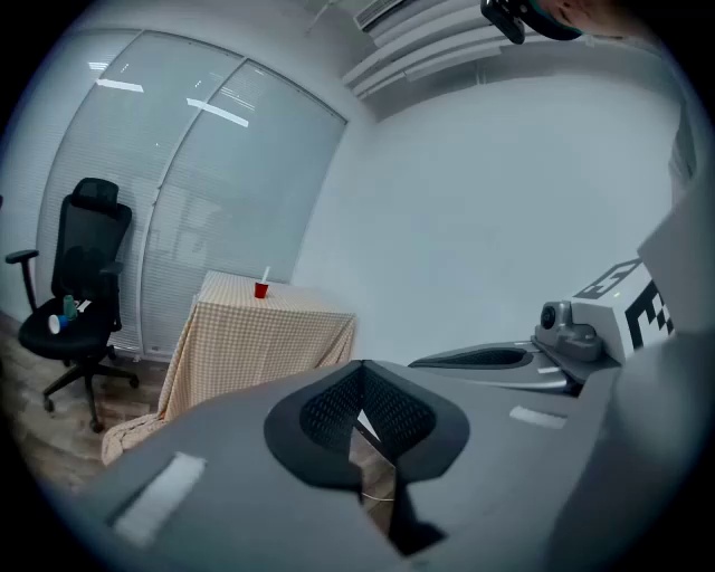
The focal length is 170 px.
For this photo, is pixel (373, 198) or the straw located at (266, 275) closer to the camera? the straw located at (266, 275)
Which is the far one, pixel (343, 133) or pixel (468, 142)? pixel (343, 133)
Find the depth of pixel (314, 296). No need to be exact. 42 inches
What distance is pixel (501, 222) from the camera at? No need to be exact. 23 inches
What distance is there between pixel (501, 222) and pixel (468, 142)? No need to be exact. 20 inches
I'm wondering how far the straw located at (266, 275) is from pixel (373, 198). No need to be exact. 31 inches
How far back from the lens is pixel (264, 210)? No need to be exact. 42 inches
